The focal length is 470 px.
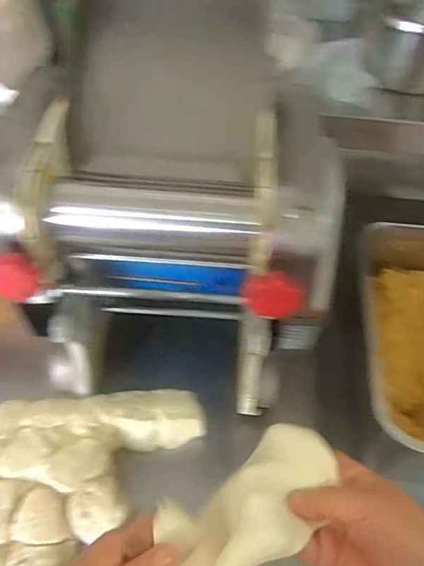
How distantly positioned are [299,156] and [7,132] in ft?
0.847

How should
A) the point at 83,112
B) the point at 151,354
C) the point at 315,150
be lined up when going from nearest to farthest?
the point at 315,150, the point at 83,112, the point at 151,354

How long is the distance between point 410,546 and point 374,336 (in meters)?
0.308

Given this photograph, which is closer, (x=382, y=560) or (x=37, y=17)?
(x=382, y=560)

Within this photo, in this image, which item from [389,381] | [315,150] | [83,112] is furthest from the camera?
[389,381]

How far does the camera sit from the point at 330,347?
0.767 metres

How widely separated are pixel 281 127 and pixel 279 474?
0.981 feet

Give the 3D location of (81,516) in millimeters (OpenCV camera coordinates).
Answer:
(-144, 258, 497)

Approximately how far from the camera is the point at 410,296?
66.1cm

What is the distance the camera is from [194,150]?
0.485 meters

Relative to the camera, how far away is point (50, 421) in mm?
577

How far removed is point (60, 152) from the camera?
439mm

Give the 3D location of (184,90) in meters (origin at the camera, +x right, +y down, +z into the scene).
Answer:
(-0.026, -0.187, 0.493)

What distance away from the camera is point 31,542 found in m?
0.487

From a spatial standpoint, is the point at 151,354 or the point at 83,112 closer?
the point at 83,112

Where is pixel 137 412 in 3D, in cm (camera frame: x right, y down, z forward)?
(-9.3, 16.3, 57.7)

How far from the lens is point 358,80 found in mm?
613

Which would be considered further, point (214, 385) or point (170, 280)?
point (214, 385)

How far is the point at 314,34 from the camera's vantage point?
2.077 feet

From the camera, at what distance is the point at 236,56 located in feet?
1.610

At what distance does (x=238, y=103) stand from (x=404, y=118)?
11.37 inches

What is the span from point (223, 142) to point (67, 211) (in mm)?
167

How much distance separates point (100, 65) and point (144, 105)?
0.056m
